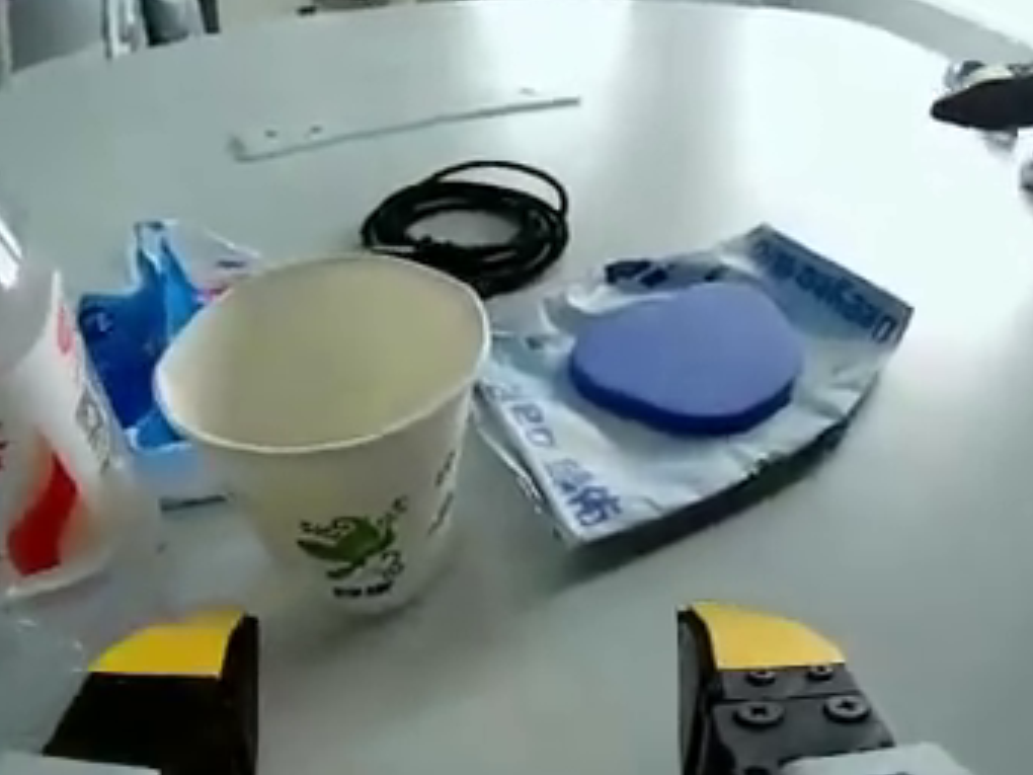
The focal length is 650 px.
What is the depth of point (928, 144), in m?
0.532
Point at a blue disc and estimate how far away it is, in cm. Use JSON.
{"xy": [694, 363], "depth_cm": 23.8}
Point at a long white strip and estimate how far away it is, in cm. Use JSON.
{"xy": [399, 126], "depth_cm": 47.2}
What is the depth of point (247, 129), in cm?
48.3
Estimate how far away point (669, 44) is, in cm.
76.5
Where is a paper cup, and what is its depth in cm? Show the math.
Location: (326, 420)
Edges: (280, 559), (344, 256)
Size in the image = sqrt((344 - 280)^2 + (559 - 256)^2) = 310 px
Actual size: about 7.7 cm
Depth = focal length * actual size / size in the image = 650 * 7.7 / 310 = 16.1 cm
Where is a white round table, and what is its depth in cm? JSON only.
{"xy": [785, 59], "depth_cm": 77.1}
